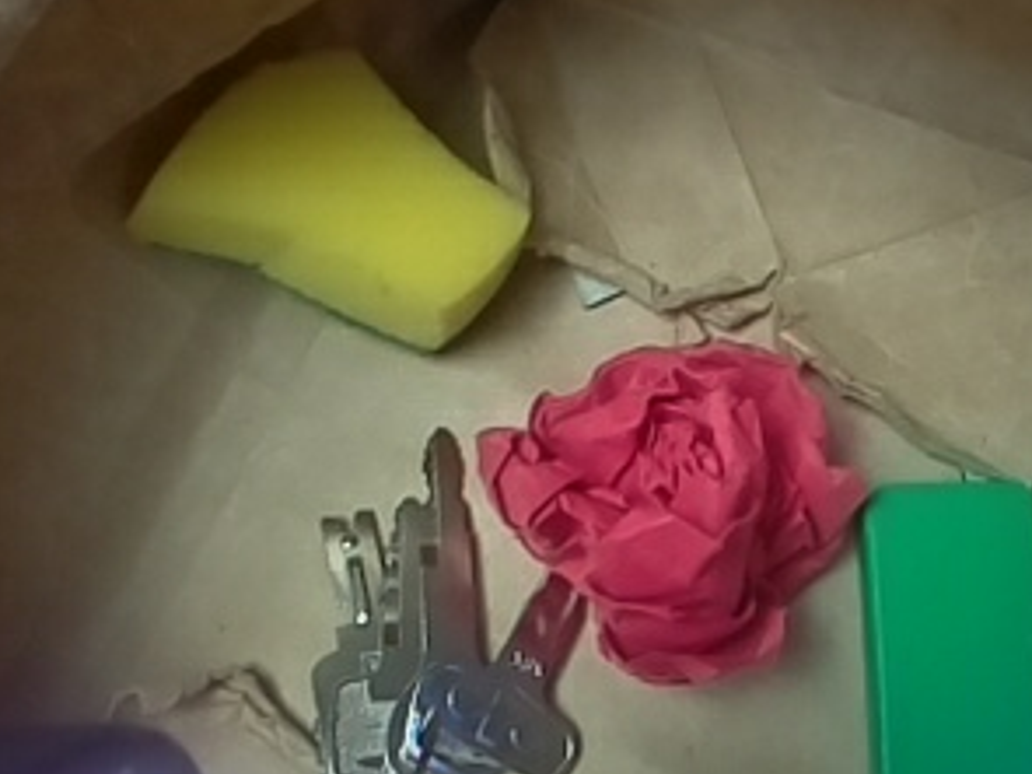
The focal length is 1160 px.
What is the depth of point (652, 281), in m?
0.215
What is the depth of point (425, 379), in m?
0.216
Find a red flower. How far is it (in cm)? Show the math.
Position in the image: (673, 488)
Endpoints: (605, 361), (772, 660)
Size in pixels = √((772 − 605)² + (660 − 361)²) = 342 px
Physical size ≈ 5.5 cm
Distance = focal length × physical size / size in pixels = 1160 × 5.5 / 342 = 18.7 cm
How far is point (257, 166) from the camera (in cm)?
18.9
